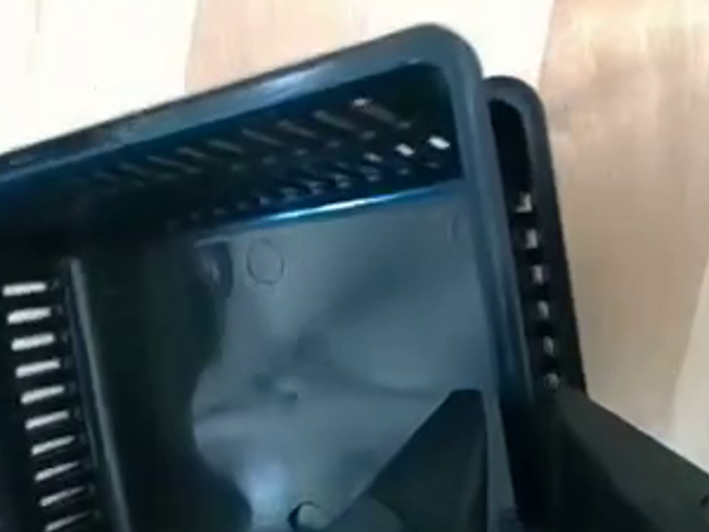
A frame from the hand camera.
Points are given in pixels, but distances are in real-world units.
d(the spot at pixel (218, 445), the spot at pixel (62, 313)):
5.1 cm.
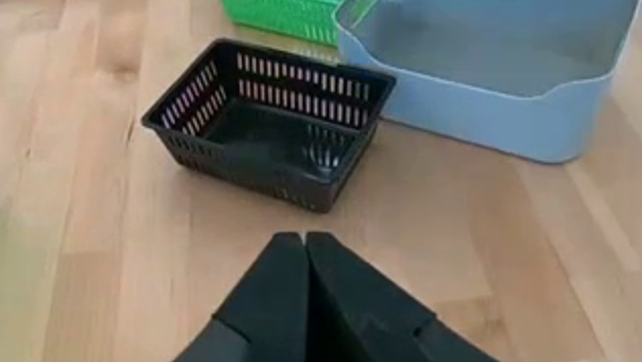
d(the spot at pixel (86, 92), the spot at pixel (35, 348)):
26.1 cm.
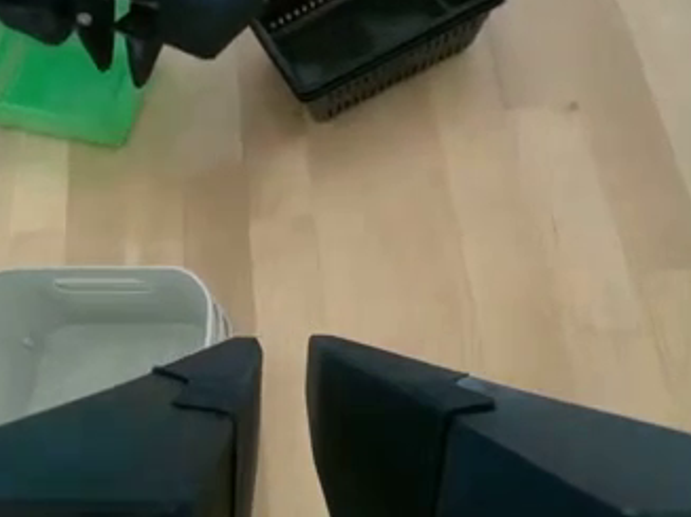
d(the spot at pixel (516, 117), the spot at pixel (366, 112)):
10.7 cm.
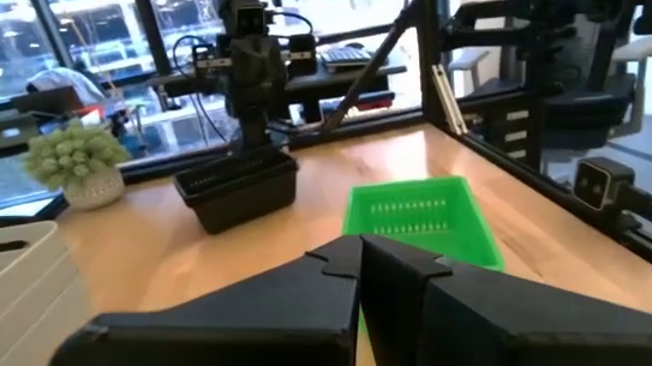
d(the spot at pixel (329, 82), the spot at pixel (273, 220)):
69.1 cm.
